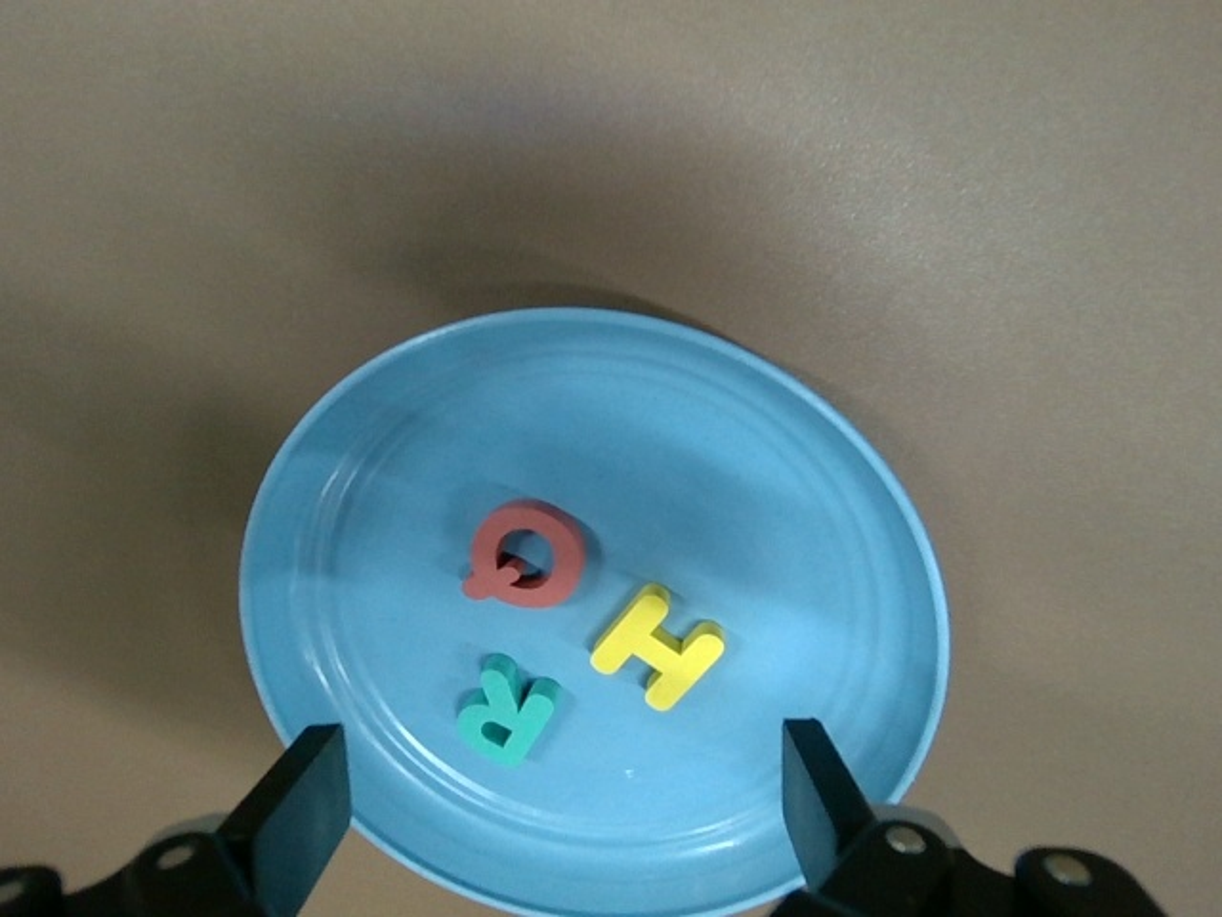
> Compared with the small red letter, is the blue plate at pixel x=715, y=482 further right or left in the photo?
a. right b. left
a
> Would the gripper, opening to 5 centimetres, be too small for the small red letter?
a. Yes b. No
b
